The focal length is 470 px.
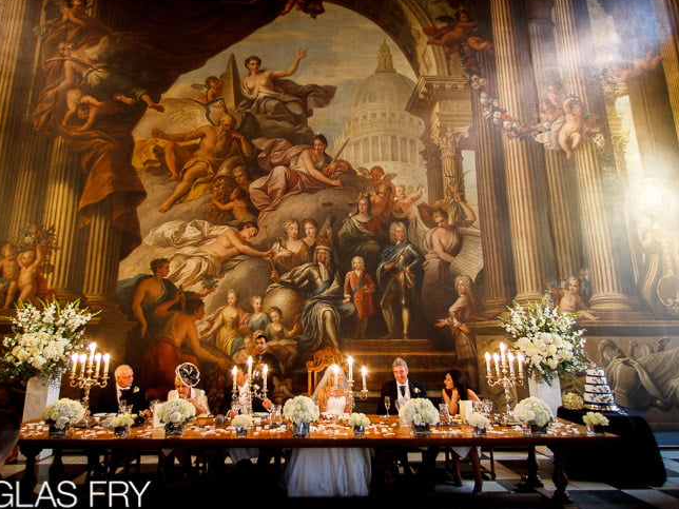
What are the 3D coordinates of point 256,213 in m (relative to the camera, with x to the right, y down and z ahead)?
(-1.79, -0.89, 10.13)

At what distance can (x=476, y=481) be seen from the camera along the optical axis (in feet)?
18.4

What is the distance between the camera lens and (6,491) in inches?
95.0

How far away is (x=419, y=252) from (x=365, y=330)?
2.03 meters

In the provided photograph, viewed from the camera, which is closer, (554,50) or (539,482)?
(539,482)

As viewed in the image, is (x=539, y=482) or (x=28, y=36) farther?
(x=28, y=36)

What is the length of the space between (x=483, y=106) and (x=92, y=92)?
863cm

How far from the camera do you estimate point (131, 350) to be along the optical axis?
8.97m

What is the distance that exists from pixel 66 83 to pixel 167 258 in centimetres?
442

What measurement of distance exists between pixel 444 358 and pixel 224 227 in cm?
528

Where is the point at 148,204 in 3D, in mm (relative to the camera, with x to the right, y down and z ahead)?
(-4044, -1045, 9802)

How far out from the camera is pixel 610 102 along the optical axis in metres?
10.8

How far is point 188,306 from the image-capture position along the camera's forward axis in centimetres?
939

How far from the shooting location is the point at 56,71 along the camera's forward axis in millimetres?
9906

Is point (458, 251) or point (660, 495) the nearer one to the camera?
point (660, 495)

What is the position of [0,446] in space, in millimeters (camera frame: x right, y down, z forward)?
(-1957, 1108, 2641)

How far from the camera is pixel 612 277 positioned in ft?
32.0

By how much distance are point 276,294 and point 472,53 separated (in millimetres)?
7093

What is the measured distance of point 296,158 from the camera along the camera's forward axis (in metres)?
10.5

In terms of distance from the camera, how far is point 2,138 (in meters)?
9.33

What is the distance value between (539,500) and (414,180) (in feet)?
22.4
